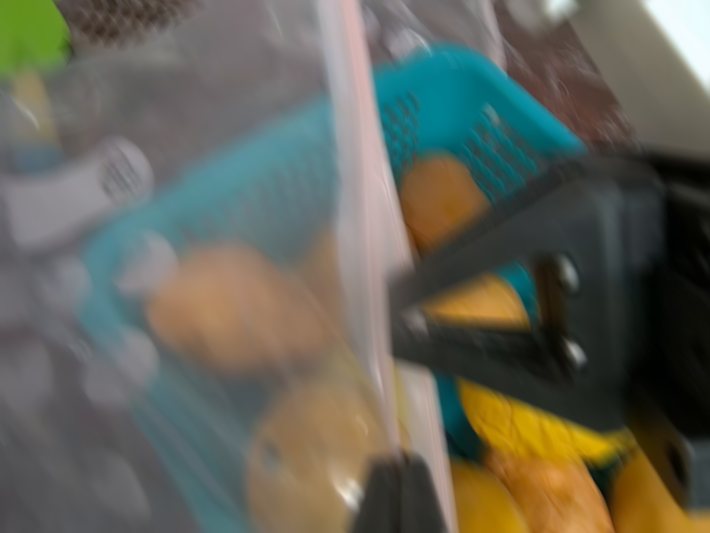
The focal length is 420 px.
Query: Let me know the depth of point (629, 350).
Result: Around 4.1in.
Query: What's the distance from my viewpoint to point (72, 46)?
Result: Around 14.0in.
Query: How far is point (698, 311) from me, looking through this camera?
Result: Around 3.3in.
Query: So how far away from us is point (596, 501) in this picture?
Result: Around 8.3in.
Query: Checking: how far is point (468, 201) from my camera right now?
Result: Around 10.9in.
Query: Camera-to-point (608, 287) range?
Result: Around 3.9in.
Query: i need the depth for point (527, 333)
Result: Around 5.6in.
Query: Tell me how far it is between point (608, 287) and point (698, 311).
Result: Around 0.7in.
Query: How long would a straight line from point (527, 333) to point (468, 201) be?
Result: Around 5.8in.
